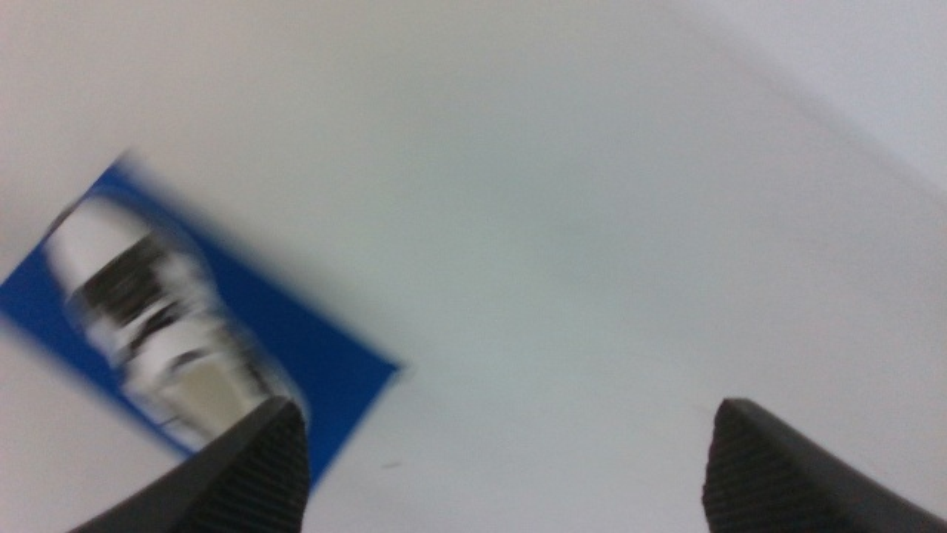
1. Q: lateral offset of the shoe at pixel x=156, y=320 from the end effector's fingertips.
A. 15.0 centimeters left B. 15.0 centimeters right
A
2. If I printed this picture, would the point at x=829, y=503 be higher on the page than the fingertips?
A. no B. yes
A
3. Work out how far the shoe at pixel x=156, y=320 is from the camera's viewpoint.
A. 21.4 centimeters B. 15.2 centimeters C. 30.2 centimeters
C
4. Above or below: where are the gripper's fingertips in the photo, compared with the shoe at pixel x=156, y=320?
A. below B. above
A
